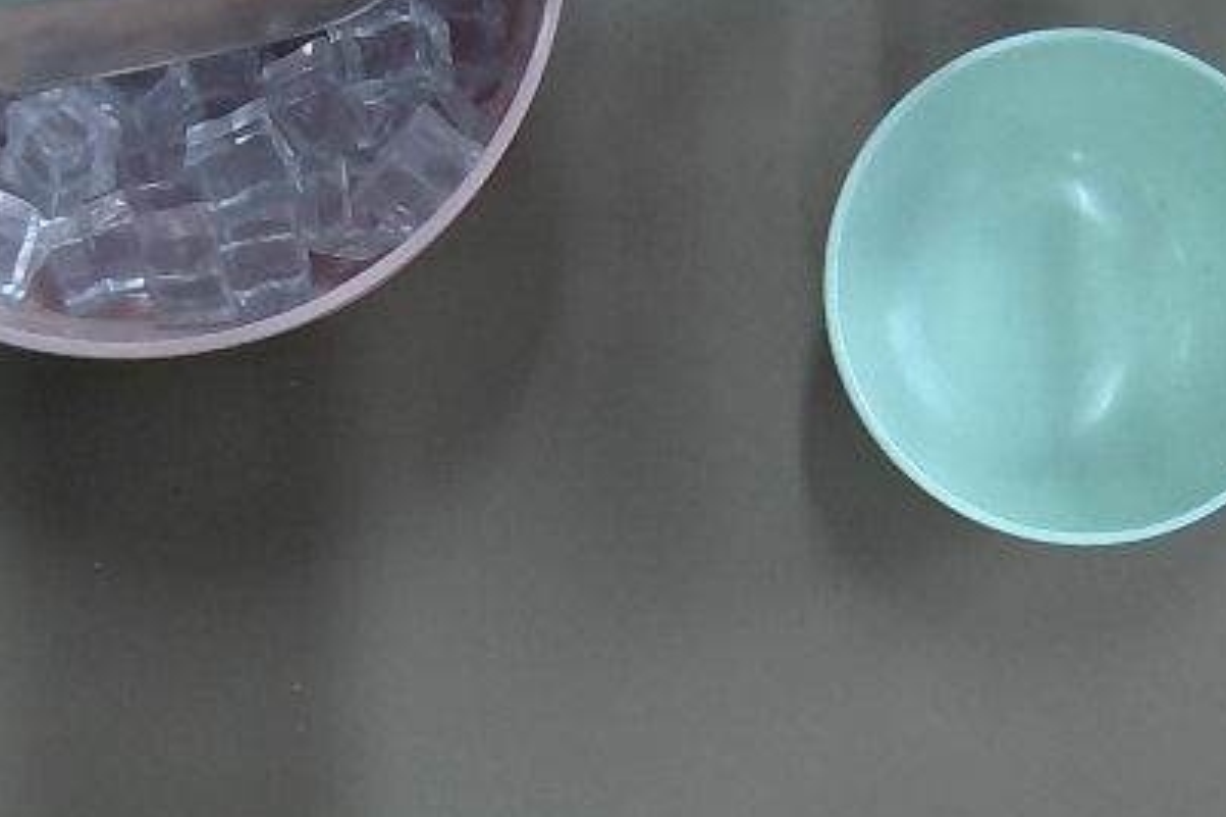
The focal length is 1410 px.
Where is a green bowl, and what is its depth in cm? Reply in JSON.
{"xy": [1080, 252], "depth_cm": 41.7}
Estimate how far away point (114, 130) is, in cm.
35.4
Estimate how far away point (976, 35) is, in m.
0.427
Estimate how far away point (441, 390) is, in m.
0.414
